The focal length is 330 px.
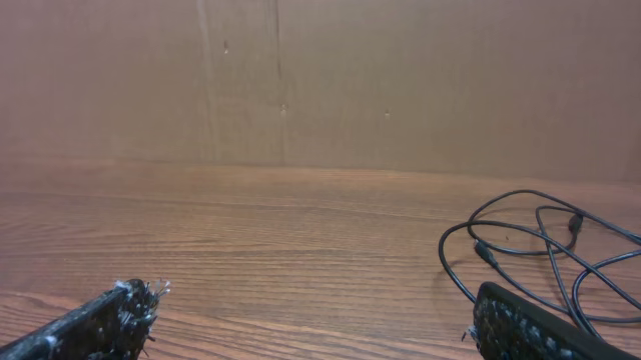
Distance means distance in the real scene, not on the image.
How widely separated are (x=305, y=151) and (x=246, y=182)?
0.130 meters

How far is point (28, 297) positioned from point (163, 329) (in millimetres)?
171

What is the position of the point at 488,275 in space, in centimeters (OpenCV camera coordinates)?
(19.0, 10.8, 36.0)

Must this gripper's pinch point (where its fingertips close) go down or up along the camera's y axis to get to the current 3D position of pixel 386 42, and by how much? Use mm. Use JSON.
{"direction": "up", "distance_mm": 262}

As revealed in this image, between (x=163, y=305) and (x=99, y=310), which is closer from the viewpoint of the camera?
(x=99, y=310)

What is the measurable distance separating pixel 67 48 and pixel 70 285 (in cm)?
51.5

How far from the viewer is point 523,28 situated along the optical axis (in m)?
0.501

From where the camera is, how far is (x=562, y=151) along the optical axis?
56.2 cm

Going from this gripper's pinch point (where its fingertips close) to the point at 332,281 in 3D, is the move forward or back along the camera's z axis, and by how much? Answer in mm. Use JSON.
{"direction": "forward", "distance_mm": 265}

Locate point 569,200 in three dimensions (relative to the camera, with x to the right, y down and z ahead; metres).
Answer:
(0.394, 0.035, 0.505)

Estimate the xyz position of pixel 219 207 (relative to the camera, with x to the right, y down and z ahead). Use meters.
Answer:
(-0.154, 0.046, 0.511)

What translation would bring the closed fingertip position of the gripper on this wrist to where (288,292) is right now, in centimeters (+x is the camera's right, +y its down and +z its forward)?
(-3.0, 8.7, 25.1)

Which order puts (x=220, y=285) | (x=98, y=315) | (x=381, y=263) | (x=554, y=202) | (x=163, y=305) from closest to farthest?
(x=98, y=315) < (x=163, y=305) < (x=220, y=285) < (x=381, y=263) < (x=554, y=202)

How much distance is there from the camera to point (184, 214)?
0.494 m

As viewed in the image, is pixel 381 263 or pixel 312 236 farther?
pixel 312 236

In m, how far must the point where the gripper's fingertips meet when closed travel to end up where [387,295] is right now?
0.268

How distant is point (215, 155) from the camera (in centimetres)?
67.5

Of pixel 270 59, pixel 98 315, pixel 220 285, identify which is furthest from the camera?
pixel 270 59

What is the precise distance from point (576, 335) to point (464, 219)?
1.411 feet

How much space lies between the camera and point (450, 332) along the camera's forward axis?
0.296 meters

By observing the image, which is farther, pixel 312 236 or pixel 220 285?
pixel 312 236

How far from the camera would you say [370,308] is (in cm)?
32.3

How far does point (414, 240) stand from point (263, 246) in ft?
0.639

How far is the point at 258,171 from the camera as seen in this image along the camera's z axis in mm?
634

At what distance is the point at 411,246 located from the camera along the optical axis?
0.412 metres

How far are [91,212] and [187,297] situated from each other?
0.284m

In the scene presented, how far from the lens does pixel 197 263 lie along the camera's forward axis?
1.284ft
